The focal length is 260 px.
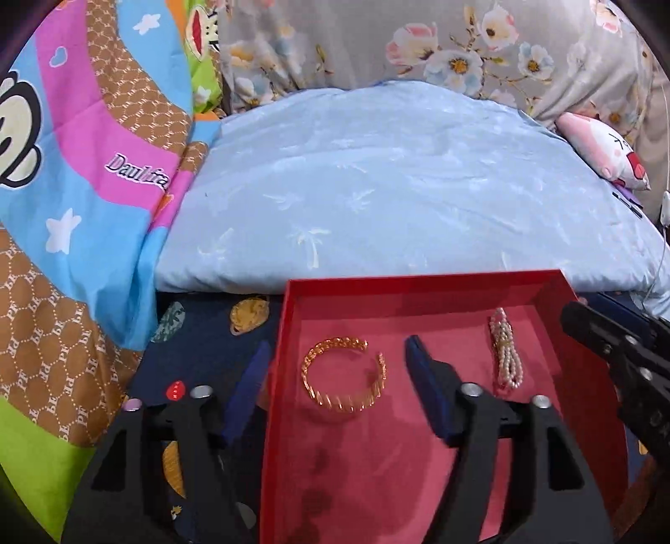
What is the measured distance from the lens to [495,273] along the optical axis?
171 mm

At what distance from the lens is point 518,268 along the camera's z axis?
0.193 meters

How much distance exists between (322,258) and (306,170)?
0.524 feet

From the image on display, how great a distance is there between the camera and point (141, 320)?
19.9cm

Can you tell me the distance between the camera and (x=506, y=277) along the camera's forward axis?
0.173 metres

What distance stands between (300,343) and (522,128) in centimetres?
94.6

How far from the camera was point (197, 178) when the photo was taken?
32.9 centimetres

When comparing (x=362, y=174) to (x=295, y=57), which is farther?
(x=295, y=57)

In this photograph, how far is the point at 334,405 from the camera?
159 mm

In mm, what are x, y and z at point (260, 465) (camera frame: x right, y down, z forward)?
(-50, 128, 130)

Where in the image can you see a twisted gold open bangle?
(342,373)

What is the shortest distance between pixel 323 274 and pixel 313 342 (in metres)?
0.053

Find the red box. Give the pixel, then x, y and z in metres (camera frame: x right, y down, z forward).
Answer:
(423, 279), at (0.063, 0.005, 0.175)

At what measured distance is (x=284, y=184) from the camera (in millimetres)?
291

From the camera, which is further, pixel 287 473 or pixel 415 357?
pixel 287 473

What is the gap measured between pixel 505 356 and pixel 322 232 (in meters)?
0.190

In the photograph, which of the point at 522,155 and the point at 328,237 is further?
the point at 522,155

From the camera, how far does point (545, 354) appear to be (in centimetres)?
16.5

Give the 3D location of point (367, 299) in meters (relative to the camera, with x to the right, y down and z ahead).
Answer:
(0.024, 0.020, 0.188)
